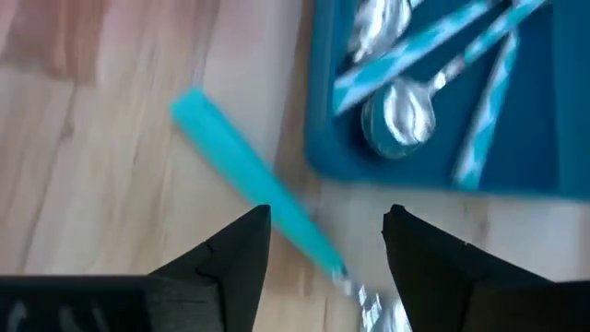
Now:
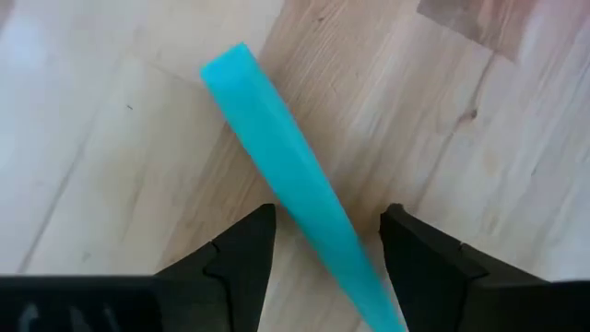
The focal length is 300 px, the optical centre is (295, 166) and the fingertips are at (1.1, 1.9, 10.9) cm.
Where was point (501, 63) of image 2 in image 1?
[83, 91]
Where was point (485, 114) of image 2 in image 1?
[81, 131]
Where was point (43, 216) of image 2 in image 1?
out of view
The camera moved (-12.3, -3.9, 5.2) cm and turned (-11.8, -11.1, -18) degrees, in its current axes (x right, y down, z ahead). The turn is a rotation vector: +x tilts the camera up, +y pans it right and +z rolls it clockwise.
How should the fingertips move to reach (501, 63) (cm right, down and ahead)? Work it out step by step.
Same point in image 1: (83, 91)
Lens distortion: small
Without the rotation = (83, 91) rotated by (11.8, 11.1, 18) degrees = (186, -21)
Parallax in x = 186 - 501 = -315 px
Pixels from centre = 186 - 295 = -109 px
Depth = (focal length × move right - pixels from centre × move ahead) / parallax = (300 × (-12.3) - (-109) × 5.2) / (-315) = (-3690 - (-566.8)) / (-315) = -3123.2 / (-315) = 9.9 cm
Right of the camera = (x - centre x) × depth / focal length = (501 - 295) × 9.9 / 300 = 6.8 cm
Down from the camera = (y - centre y) × depth / focal length = (63 - 166) × 9.9 / 300 = -3.4 cm
Offset = (right, down, depth) - fingertips = (6.8, -3.4, 9.9) - (1.1, 1.9, 10.9) = (5.7, -5.3, -1.0) cm
If I closed now, would that point be between the fingertips? no
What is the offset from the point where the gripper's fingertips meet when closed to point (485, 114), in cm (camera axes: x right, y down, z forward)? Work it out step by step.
Same point in image 1: (81, 131)
Lens distortion: small
Without the rotation = (81, 131) rotated by (11.8, 11.1, 18) degrees = (177, 20)
Parallax in x = 177 - 485 = -308 px
Pixels from centre = 177 - 295 = -118 px
Depth = (focal length × move right - pixels from centre × move ahead) / parallax = (300 × (-12.3) - (-118) × 5.2) / (-308) = (-3690 - (-613.6)) / (-308) = -3076.4 / (-308) = 10.0 cm
Right of the camera = (x - centre x) × depth / focal length = (485 - 295) × 10.0 / 300 = 6.3 cm
Down from the camera = (y - centre y) × depth / focal length = (114 - 166) × 10.0 / 300 = -1.7 cm
Offset = (right, down, depth) - fingertips = (6.3, -1.7, 10.0) - (1.1, 1.9, 10.9) = (5.2, -3.6, -0.9) cm
If I closed now, would that point be between the fingertips? no
